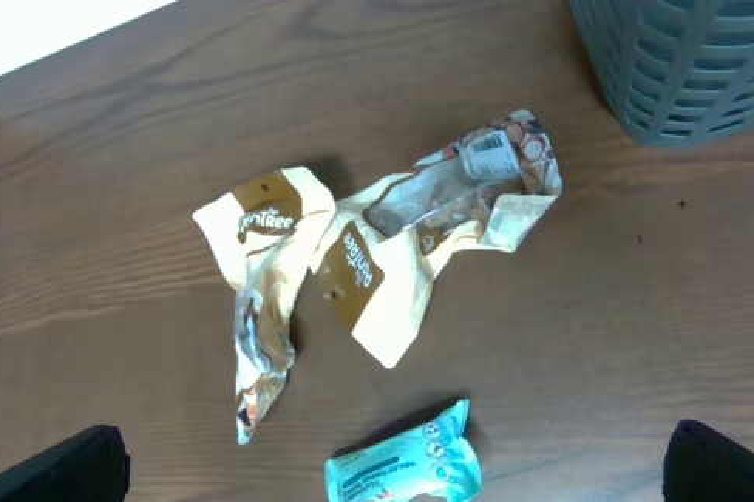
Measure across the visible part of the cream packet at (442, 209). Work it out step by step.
True size ≈ 21.8 cm
Opposite edges: (337, 311), (535, 121)
Size in the image = √((535 − 337)² + (311 − 121)²) = 274 px
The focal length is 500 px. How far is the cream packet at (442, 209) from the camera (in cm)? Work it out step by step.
Distance = focal length × true size / size in the image = 500 × 21.8 / 274 = 39.8 cm
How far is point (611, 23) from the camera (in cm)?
29.4
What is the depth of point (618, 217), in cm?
37.5
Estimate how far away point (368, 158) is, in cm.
45.5
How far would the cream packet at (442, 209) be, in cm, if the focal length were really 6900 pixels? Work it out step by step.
Distance = focal length × true size / size in the image = 6900 × 21.8 / 274 = 549.0 cm
